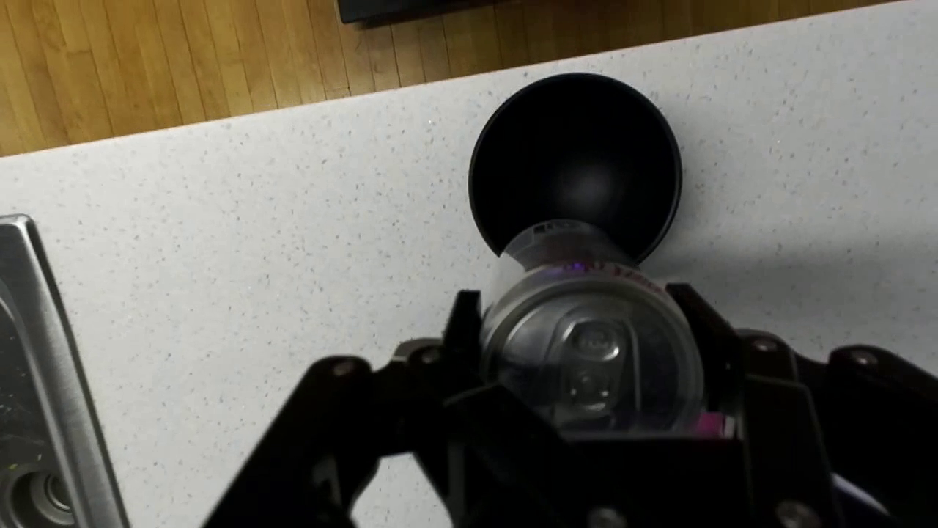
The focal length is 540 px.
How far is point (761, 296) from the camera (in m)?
0.38
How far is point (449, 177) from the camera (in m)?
0.38
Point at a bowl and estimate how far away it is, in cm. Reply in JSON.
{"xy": [571, 147], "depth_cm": 35.1}
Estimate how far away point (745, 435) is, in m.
0.09
